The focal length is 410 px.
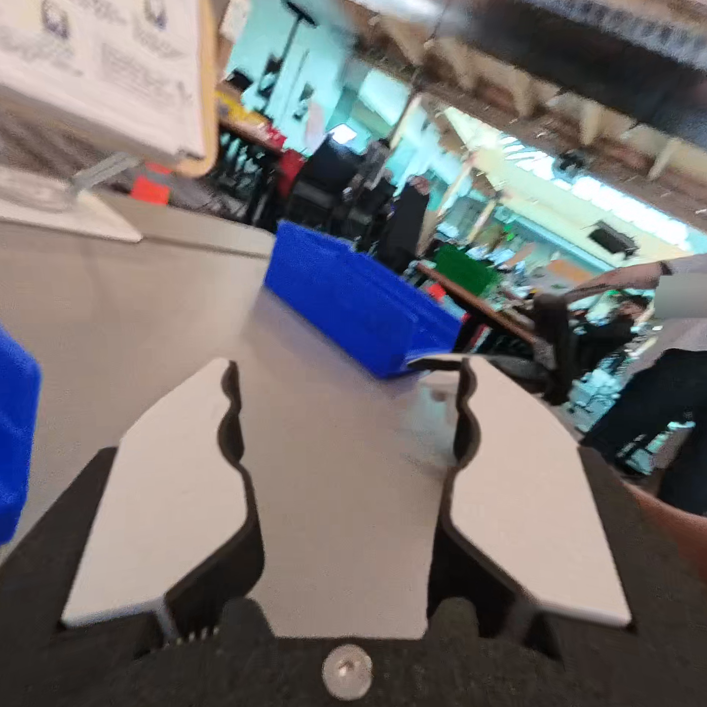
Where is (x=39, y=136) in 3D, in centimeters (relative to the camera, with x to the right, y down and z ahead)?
(-234.6, -159.2, 324.9)

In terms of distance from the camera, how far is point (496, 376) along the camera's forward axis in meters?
0.112

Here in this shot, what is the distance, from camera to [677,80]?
3302mm

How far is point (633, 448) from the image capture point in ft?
5.529

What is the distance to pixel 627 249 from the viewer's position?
2458 millimetres

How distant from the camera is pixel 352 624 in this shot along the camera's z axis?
0.229 meters

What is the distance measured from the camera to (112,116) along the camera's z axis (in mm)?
462

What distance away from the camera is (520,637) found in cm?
6.0

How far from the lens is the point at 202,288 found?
551 millimetres

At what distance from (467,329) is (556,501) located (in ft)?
6.402

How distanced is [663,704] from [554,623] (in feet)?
0.044

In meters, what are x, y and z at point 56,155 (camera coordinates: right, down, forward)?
(-2.089, -1.362, 3.043)

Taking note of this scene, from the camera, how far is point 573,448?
0.086m

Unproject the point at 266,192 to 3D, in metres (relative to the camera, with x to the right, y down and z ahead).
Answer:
(-0.738, -1.352, 3.693)

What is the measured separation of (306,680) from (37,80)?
53.5 centimetres
